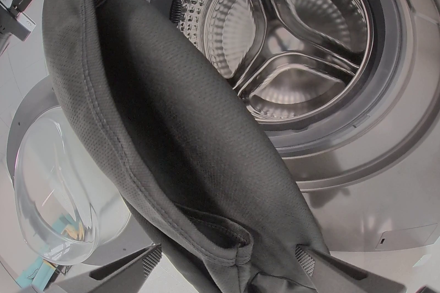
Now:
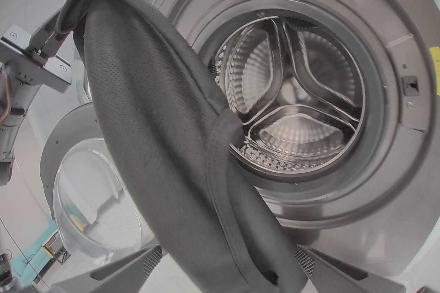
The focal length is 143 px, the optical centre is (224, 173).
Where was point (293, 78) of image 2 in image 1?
[280, 28]
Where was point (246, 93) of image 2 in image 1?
[228, 53]
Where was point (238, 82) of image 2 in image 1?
[219, 43]
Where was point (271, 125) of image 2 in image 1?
[261, 85]
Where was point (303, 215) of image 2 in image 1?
[320, 171]
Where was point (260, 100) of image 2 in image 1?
[244, 58]
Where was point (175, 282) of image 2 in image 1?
[170, 282]
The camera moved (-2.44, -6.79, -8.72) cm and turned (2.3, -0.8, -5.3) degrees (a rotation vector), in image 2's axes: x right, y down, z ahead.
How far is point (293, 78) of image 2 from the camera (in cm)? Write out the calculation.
Match in image 1: (280, 28)
Lens distortion: too large to triangulate
Depth ≈ 34.2 cm
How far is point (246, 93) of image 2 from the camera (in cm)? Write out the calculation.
Match in image 1: (228, 53)
Lens distortion: too large to triangulate
Depth ≈ 46.6 cm
